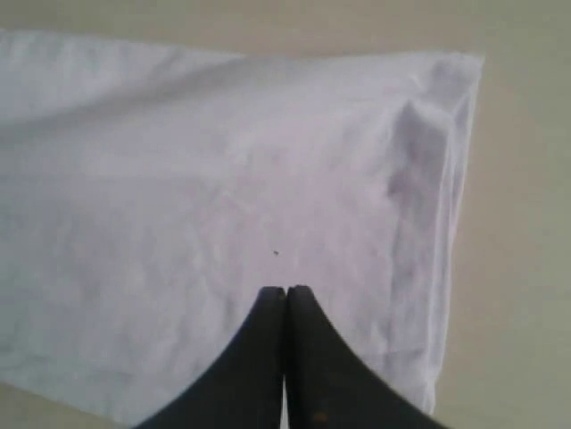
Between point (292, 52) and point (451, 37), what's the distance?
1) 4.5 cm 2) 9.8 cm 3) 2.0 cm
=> 2
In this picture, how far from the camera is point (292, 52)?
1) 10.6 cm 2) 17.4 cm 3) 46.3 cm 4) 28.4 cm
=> 4
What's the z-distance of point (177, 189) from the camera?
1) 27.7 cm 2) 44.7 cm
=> 1
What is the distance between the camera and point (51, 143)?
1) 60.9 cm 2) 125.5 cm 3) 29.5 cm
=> 3
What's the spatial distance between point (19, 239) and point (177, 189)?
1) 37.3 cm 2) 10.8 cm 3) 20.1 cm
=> 2
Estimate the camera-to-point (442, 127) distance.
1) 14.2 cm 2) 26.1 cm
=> 2
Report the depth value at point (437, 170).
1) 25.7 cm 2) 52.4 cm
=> 1
